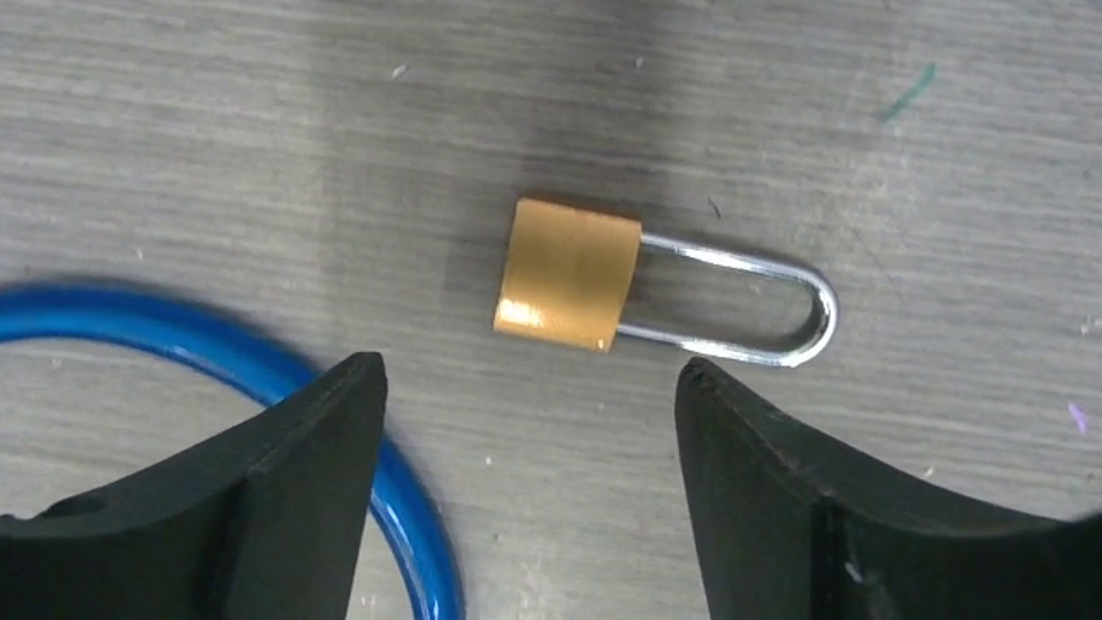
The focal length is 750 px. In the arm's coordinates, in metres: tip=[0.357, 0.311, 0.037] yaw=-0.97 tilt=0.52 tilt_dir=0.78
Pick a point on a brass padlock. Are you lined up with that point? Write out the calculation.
Brass padlock: pixel (568, 273)
Spot straight below the gripper: (530, 349)
Offset right in the picture ≈ 0.007 m
Offset up in the picture ≈ 0.018 m
Picture right, in the arm's axes = (cos(yaw), sin(yaw)) = (cos(-0.97), sin(-0.97)) = (0.565, -0.825)
Picture up, in the arm's axes = (-sin(yaw), cos(yaw)) = (0.825, 0.565)
Move = offset right × picture right + offset up × picture up = 0.007 × (0.565, -0.825) + 0.018 × (0.825, 0.565) = (0.019, 0.004) m
New position = tip + move = (0.357, 0.311) + (0.019, 0.004) = (0.376, 0.315) m
Length of the move = √(0.019² + 0.004²) = 0.019 m
Lined up (within 0.02 m)? 0.019 < 0.02, so yes
